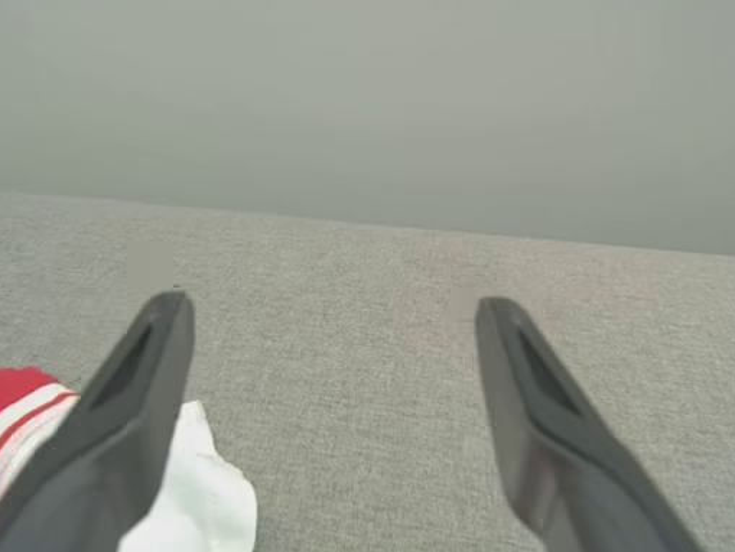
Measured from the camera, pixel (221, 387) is 0.292m away.
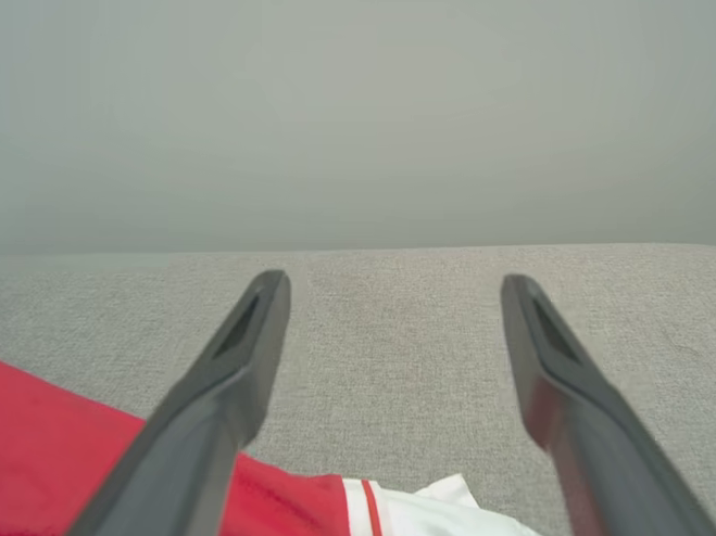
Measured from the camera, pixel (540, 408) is 0.083m away.
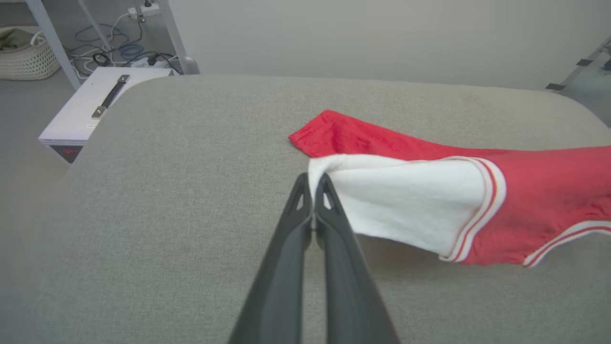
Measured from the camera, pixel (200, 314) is 0.240m away.
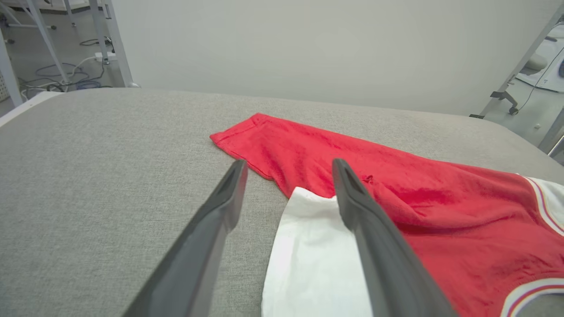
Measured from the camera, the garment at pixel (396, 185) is 0.252m away.
